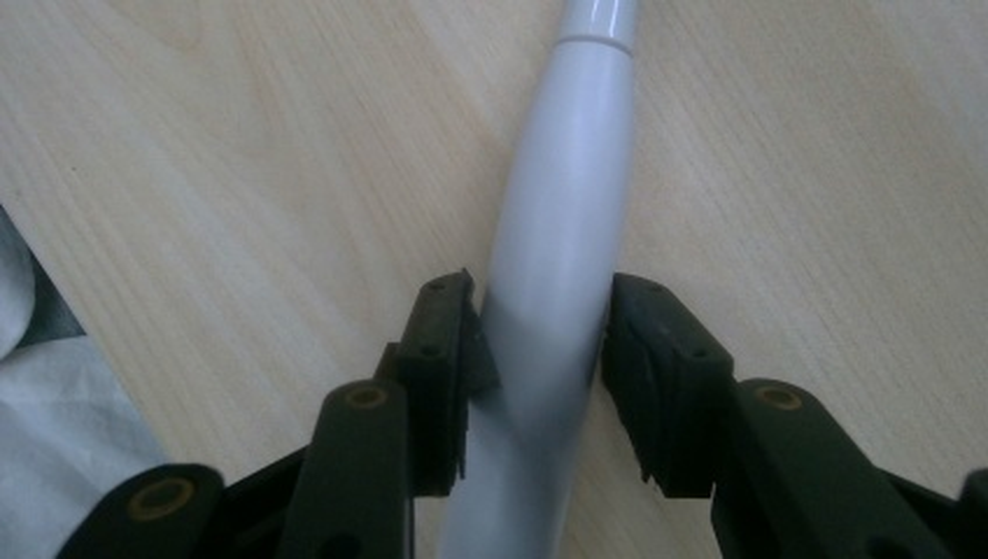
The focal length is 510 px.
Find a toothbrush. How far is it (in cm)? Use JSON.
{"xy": [558, 241], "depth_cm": 8.7}
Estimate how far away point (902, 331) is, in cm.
11.7
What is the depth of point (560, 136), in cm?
8.7
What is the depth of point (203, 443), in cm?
12.9
